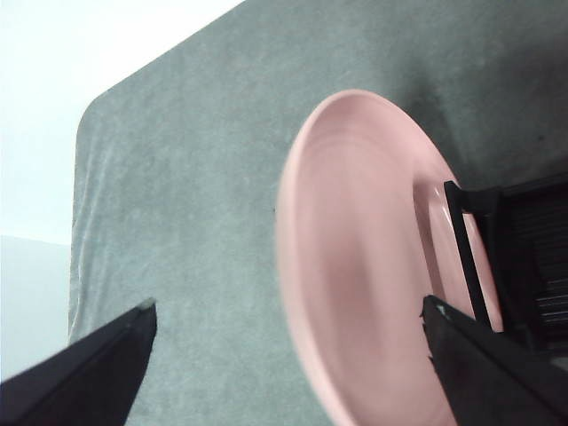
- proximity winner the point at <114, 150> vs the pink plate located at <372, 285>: the pink plate located at <372, 285>
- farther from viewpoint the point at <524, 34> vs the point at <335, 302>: the point at <524, 34>
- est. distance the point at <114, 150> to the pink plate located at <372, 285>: 50.9 cm
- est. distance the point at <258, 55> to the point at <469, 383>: 45.3 cm
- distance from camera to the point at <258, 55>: 47.9 cm
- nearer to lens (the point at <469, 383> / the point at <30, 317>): the point at <469, 383>
